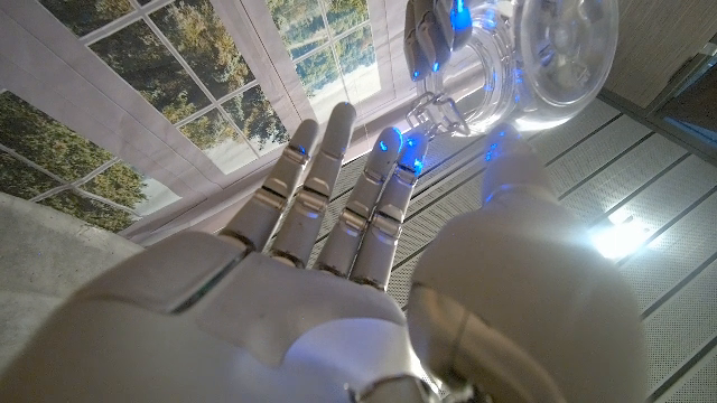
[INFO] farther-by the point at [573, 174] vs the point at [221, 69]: 90.7 cm.
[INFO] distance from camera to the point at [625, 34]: 139.8 cm.
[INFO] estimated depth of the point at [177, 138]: 64.7 cm.
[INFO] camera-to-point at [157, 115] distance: 58.9 cm.
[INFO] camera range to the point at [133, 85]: 53.0 cm.
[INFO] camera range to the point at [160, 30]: 49.1 cm.
